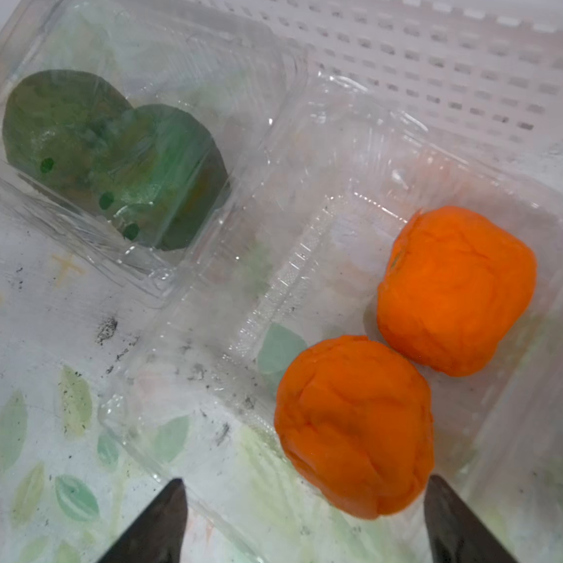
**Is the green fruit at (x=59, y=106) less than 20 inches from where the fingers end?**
Yes.

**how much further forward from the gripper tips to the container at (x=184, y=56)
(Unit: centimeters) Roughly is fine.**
The container at (x=184, y=56): 23 centimeters.

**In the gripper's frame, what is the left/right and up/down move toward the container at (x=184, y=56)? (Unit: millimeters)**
Move the gripper 89 millimeters left and 128 millimeters up.

